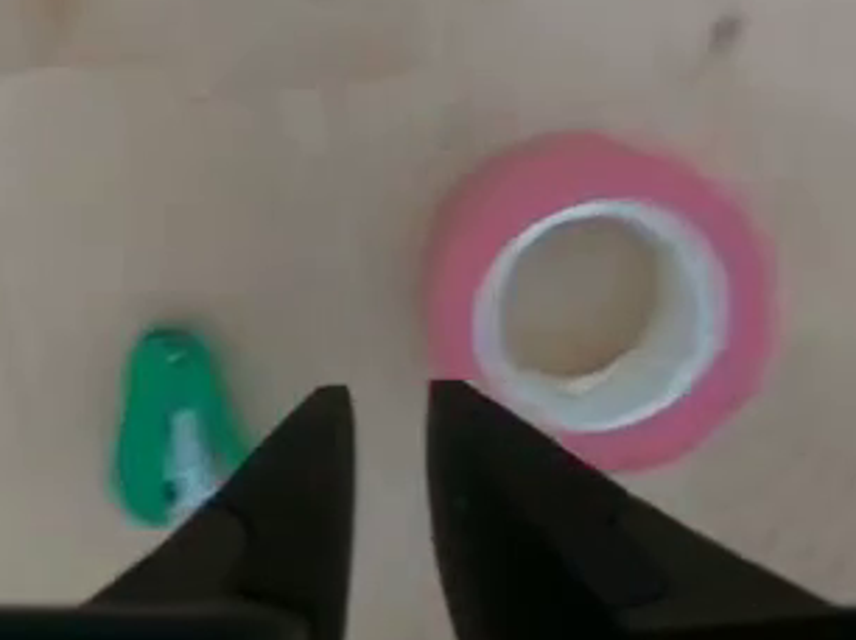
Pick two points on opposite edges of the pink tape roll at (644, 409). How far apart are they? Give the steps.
Physical span: about 6.9 cm
Edges: (449, 204), (758, 385)
Span in the image = sqrt((758 - 449)^2 + (385 - 204)^2) = 358 px
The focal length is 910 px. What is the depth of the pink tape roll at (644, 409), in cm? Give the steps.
Depth = focal length * physical span / span in the image = 910 * 6.9 / 358 = 17.5 cm
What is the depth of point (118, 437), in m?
0.182
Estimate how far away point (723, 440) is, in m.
0.189
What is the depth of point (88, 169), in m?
0.186
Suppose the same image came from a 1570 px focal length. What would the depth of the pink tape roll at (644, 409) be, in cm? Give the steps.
Depth = focal length * physical span / span in the image = 1570 * 6.9 / 358 = 30.3 cm
